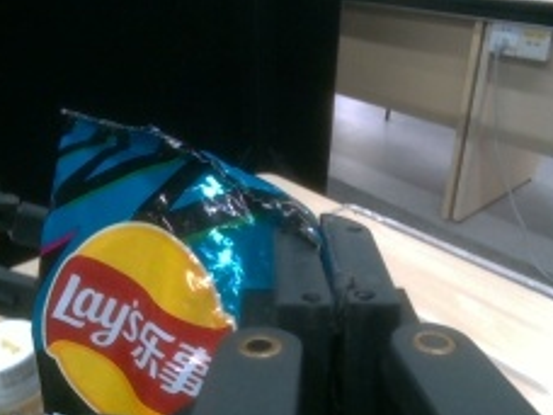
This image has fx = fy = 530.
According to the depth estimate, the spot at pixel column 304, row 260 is 10 centimeters from the camera.
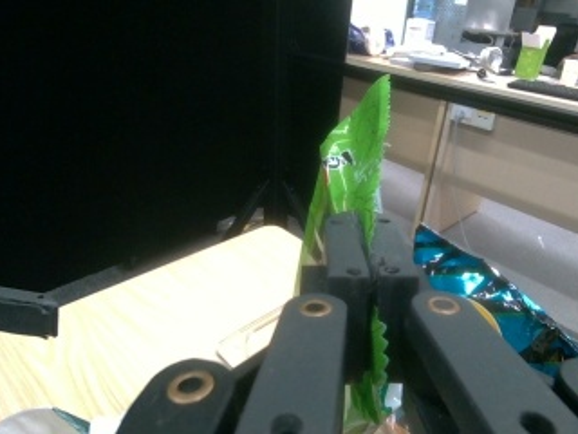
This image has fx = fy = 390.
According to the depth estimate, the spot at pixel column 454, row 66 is 148 centimeters from the camera.
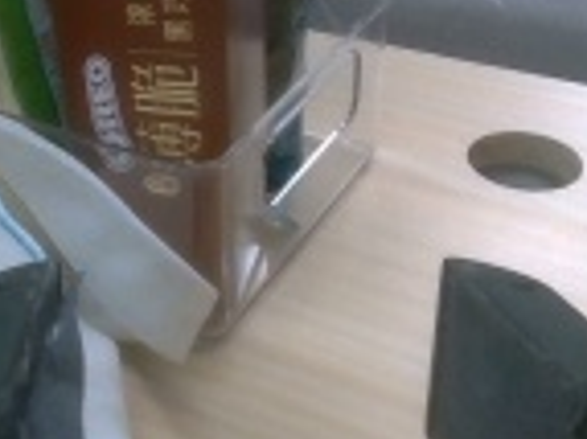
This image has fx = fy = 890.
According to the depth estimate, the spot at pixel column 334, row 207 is 39 centimeters from the camera.
